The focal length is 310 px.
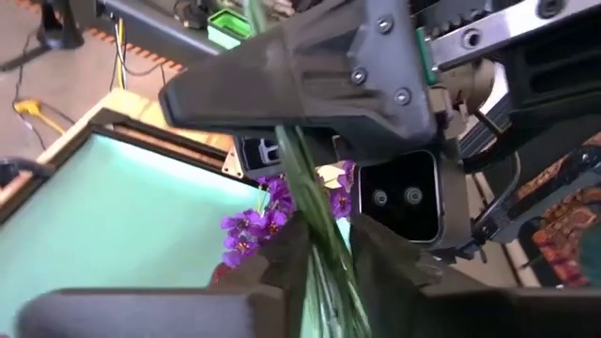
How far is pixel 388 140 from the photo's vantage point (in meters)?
0.102

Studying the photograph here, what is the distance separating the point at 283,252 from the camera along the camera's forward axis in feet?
0.240

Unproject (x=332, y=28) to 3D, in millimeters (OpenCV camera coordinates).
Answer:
(9, -41, 87)

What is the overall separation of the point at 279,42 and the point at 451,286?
0.230 feet

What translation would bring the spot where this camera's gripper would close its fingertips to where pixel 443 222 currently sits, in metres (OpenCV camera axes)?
(0.049, 0.002, 0.018)

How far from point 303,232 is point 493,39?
79 millimetres

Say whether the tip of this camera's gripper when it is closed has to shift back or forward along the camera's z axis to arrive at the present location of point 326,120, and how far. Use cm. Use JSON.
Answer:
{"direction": "back", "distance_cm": 2.2}

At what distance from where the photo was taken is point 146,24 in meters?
0.794

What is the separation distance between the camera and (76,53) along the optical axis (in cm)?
201.5

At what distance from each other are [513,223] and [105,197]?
896 millimetres

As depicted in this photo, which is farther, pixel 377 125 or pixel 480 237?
pixel 480 237

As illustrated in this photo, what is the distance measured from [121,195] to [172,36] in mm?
457

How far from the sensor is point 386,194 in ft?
0.470

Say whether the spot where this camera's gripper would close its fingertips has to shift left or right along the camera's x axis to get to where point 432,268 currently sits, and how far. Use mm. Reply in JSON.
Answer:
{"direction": "right", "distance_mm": 18}

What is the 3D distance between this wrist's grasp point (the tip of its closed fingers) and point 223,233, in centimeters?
53.6

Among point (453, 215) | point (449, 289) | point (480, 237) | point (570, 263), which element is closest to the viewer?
point (449, 289)

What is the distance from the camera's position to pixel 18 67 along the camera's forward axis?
1759mm

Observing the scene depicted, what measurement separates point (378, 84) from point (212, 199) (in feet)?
1.960

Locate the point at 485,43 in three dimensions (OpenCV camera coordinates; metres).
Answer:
(0.054, -0.038, 0.089)

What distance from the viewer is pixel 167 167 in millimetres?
649

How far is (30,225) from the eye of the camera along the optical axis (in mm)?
483

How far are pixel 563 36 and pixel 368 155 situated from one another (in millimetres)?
68

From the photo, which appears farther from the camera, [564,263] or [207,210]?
[564,263]

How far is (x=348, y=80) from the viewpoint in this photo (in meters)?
0.093

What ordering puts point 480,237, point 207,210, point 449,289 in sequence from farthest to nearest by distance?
point 480,237 > point 207,210 > point 449,289

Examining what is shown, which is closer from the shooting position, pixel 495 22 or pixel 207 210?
pixel 495 22

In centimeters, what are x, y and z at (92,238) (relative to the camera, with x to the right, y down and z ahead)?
(-35.6, 11.2, 50.9)
